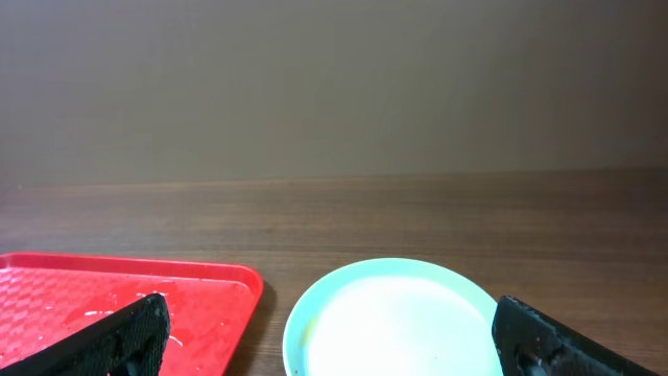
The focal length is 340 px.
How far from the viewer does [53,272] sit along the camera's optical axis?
425 mm

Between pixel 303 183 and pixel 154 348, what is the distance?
52.0 centimetres

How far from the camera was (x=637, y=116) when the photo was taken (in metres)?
0.51

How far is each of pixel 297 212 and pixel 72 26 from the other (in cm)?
48.4

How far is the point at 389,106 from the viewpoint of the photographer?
54.7cm

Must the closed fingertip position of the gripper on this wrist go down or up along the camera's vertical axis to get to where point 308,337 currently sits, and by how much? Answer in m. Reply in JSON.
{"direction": "down", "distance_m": 0.098}

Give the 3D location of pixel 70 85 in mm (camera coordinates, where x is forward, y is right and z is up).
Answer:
(601, -467, 182)

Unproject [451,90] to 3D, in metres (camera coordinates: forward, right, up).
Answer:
(0.525, 0.187, 0.150)

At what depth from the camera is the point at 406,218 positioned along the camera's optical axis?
0.47m

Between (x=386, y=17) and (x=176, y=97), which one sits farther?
(x=176, y=97)

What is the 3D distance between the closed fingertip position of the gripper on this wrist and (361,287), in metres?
0.26

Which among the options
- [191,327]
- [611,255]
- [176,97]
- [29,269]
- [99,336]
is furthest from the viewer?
[176,97]

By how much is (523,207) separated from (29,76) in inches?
33.54

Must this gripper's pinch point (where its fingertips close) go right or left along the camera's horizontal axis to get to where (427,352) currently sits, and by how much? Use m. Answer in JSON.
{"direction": "right", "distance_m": 0.080}

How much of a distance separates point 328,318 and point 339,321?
0.036 feet

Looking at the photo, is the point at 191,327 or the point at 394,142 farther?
the point at 394,142

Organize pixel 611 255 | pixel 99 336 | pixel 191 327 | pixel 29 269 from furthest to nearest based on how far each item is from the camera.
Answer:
pixel 29 269
pixel 611 255
pixel 191 327
pixel 99 336

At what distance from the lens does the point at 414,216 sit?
476 mm

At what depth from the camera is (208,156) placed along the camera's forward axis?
631 mm

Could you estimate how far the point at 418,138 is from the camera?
56.6 centimetres

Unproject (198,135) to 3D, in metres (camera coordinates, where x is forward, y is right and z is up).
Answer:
(0.614, -0.240, 0.093)

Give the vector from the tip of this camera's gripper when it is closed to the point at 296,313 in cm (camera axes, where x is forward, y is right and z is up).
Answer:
(20.9, -3.0, -8.0)

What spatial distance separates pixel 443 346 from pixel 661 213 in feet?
1.23

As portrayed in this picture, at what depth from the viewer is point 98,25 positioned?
1.792 feet

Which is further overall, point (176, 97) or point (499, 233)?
point (176, 97)

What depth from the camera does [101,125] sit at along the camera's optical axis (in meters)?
0.63

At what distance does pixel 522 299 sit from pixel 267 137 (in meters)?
0.45
